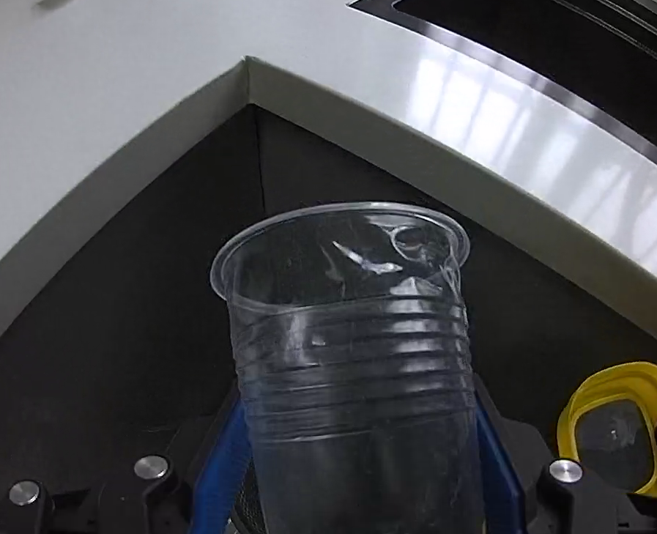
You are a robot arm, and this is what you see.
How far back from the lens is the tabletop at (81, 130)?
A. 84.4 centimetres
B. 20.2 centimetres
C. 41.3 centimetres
B
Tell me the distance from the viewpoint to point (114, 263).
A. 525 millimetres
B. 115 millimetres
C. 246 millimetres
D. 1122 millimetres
C
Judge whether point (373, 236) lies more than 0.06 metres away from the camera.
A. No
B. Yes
B
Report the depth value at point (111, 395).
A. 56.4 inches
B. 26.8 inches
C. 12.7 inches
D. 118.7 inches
C
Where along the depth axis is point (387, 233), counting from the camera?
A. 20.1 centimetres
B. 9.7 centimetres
B
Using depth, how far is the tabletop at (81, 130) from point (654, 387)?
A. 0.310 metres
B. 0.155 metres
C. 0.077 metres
A
